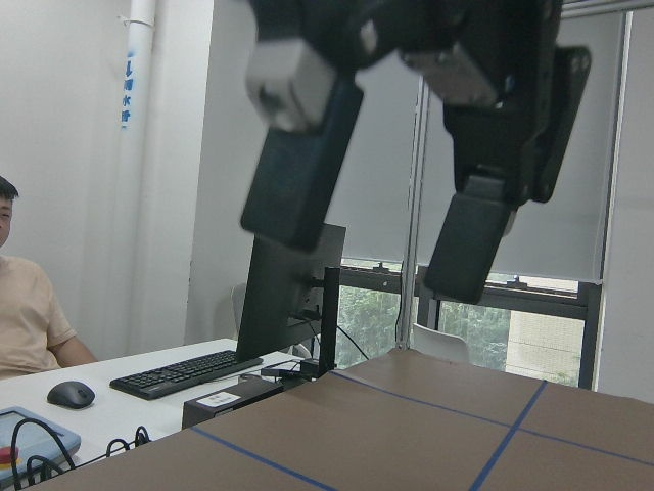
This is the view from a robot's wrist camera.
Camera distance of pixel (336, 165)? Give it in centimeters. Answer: 11.9 cm.
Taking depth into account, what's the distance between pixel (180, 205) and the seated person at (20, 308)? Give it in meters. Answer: 0.919 m.
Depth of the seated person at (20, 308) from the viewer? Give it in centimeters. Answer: 143.6 cm.
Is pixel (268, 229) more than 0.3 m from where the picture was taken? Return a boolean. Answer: False
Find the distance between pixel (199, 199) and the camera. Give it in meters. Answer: 2.215 m.
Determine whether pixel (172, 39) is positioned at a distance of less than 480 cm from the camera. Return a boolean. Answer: True
